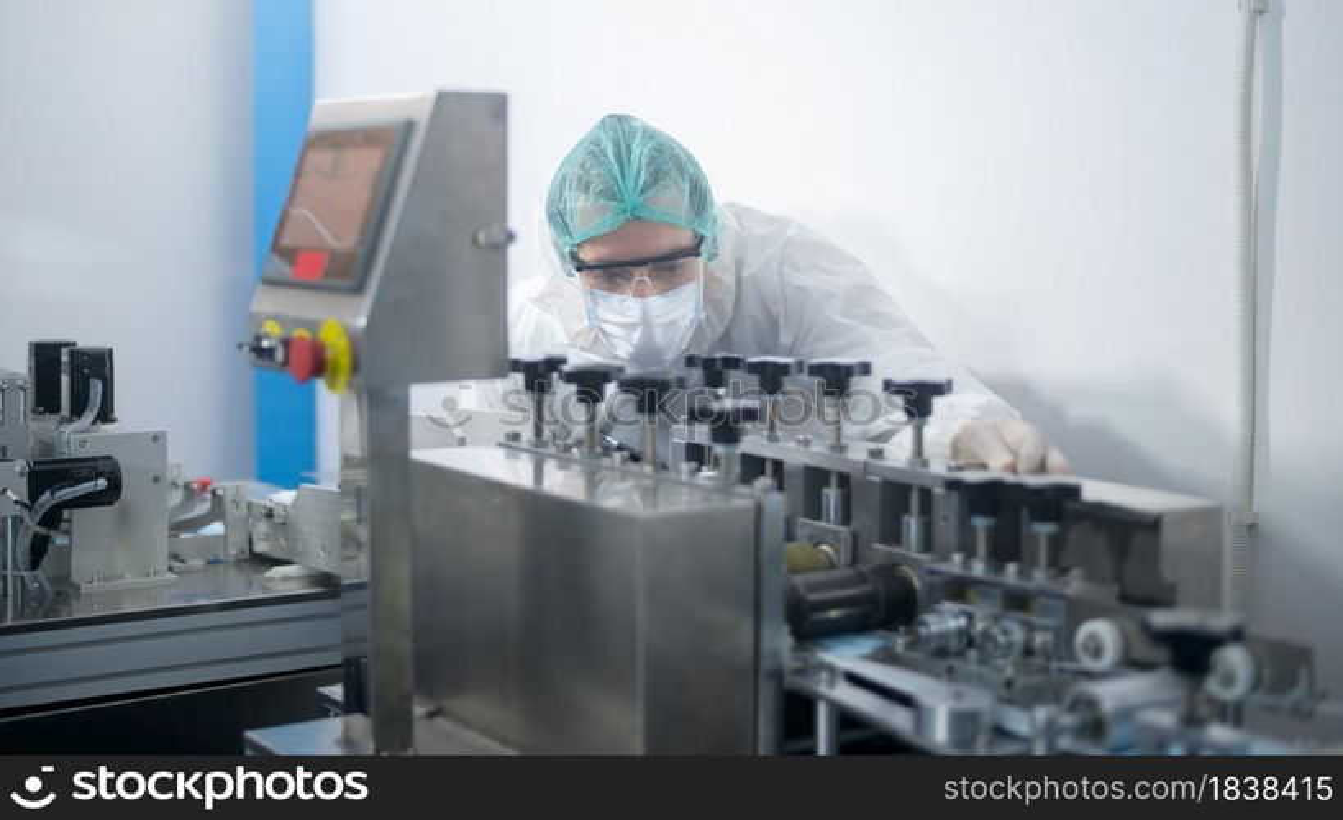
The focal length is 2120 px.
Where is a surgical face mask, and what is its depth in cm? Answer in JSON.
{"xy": [646, 322], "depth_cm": 263.4}
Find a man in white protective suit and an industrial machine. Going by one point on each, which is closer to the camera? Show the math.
Man in white protective suit: pixel (730, 292), depth: about 279.4 cm
Industrial machine: pixel (697, 528), depth: about 177.2 cm
Depths: 177.2 < 279.4
Answer: industrial machine
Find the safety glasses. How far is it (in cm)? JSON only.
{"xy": [641, 273], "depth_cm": 261.2}
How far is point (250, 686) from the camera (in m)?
2.528
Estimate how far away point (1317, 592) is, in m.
2.346
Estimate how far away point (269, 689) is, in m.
2.542
